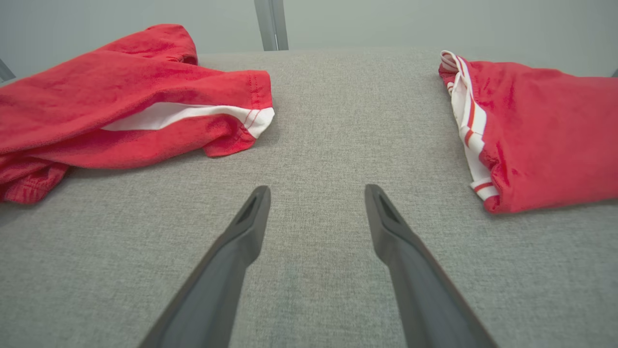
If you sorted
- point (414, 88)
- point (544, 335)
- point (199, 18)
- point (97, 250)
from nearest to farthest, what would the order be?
point (544, 335)
point (97, 250)
point (414, 88)
point (199, 18)

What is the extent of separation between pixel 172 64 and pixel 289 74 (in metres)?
0.13

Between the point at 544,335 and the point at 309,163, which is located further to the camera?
the point at 309,163

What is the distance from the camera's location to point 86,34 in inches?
23.12

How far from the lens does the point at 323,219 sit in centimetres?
15.1

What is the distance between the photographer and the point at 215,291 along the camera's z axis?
0.208 feet

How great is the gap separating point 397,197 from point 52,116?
0.840 ft

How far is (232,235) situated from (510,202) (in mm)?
156

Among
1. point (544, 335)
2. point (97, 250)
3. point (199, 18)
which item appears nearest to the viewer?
point (544, 335)

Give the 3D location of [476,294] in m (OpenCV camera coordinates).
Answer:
(0.088, 0.063, 0.120)

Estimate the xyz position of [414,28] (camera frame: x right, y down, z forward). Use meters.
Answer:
(0.252, -0.340, 0.543)

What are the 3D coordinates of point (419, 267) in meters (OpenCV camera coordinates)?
(0.033, 0.027, 0.069)

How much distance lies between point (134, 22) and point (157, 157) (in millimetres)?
610

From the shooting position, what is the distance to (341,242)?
0.14m

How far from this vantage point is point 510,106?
18.9 centimetres

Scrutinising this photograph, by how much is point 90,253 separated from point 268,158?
131mm

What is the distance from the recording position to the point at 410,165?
0.18 metres

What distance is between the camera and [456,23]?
525 mm

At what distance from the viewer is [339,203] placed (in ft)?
0.52

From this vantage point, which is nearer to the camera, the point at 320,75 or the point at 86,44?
the point at 320,75

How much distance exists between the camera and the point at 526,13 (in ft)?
1.61

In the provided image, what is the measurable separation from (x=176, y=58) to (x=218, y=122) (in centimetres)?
9.2

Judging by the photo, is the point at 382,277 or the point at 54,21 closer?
the point at 382,277
